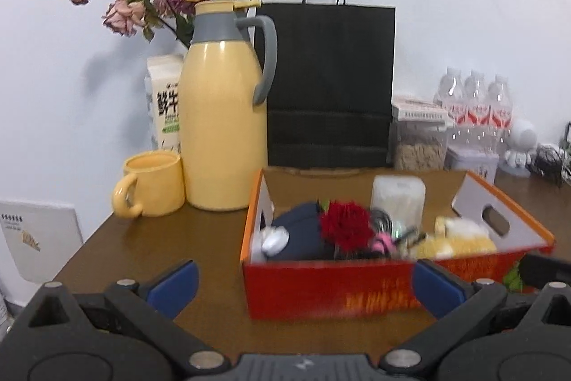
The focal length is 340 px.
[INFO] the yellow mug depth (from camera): 0.46 metres
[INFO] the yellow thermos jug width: 0.13 metres
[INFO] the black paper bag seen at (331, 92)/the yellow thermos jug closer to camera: The yellow thermos jug
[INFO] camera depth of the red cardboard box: 0.28 metres
